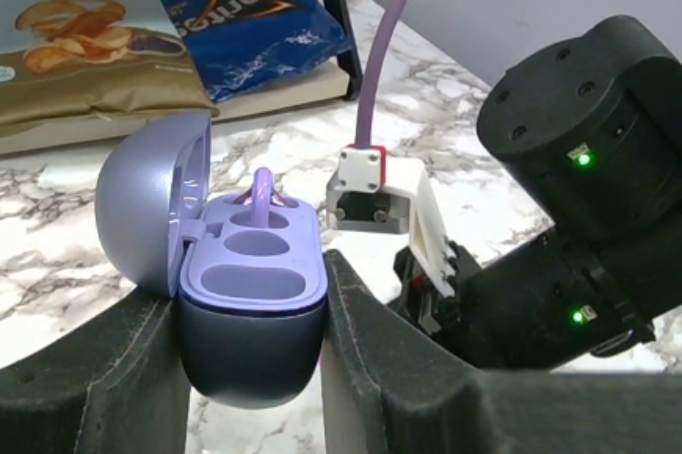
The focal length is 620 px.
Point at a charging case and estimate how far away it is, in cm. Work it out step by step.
Pixel: (240, 266)
Endpoints: (143, 129), (308, 380)
Apparent size = √((308 - 143)² + (380 - 129)²) = 300 px
Actual size ≈ 5.4 cm
Depth = focal length · actual size / apparent size = 620 · 5.4 / 300 = 11.2 cm
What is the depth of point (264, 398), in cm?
10.9
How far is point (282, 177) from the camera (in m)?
0.542
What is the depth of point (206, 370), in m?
0.107
